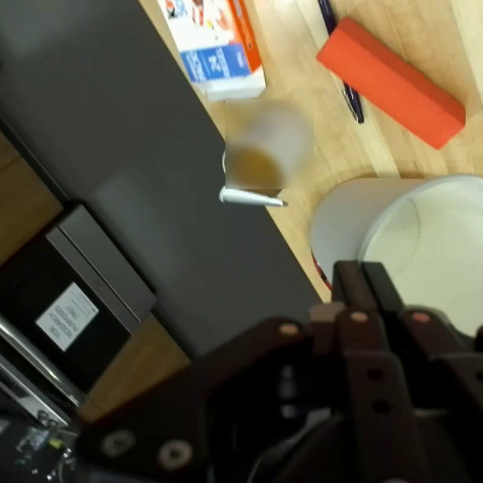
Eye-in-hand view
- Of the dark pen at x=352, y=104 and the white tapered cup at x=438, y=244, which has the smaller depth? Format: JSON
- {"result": "white tapered cup"}
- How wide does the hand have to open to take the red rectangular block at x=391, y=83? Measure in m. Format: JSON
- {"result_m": 0.046}
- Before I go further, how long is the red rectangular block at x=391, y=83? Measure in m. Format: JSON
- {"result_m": 0.147}
